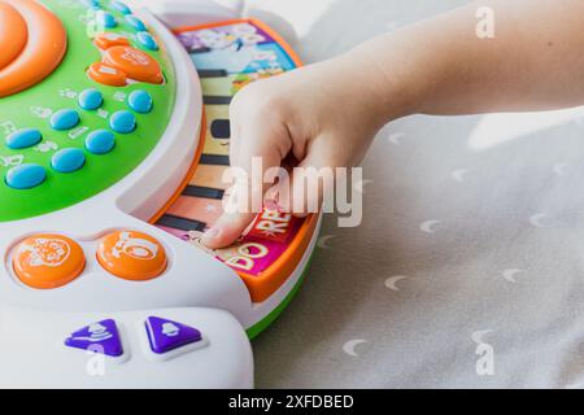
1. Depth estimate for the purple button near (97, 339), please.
Estimated at 0.490 metres.
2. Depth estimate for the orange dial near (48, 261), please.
Estimated at 0.518 metres.
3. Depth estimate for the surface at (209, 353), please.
Estimated at 0.497 metres.
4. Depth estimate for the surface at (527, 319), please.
Estimated at 0.572 metres.
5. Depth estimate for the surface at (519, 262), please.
Estimated at 0.605 metres.
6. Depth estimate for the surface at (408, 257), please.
Estimated at 0.607 metres.
